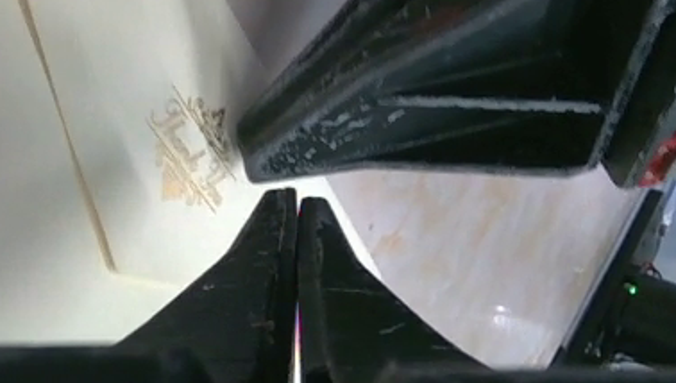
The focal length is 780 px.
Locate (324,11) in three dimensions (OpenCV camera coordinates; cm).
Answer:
(-0.4, -4.7, 19.9)

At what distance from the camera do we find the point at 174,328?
0.083 metres

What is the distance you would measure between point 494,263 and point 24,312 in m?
0.258

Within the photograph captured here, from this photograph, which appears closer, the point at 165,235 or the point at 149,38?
the point at 149,38

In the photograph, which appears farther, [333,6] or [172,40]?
[333,6]

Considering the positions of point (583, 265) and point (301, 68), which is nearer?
point (301, 68)

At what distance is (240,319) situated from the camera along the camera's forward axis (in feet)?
0.285

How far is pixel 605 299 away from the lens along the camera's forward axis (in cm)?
56.0

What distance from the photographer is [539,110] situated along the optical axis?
0.542 feet

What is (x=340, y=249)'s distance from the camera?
0.113 m

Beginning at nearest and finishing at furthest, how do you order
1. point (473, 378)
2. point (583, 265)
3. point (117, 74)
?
point (473, 378) → point (117, 74) → point (583, 265)

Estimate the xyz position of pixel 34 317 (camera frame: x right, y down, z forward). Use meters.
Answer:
(-0.059, 0.024, 0.150)

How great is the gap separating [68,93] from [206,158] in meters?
0.043

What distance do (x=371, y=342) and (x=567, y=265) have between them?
0.420 m

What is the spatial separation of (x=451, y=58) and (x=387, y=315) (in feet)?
0.269

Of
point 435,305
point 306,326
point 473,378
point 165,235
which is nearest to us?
point 473,378

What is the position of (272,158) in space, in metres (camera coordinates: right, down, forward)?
(-0.015, -0.008, 0.175)

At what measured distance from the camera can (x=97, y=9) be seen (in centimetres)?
13.9

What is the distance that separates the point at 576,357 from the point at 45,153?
1.547ft

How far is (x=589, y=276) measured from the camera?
53.2cm

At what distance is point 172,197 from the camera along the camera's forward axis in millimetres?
172

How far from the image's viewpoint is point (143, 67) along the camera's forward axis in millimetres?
153

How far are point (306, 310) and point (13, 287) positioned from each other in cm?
7.8
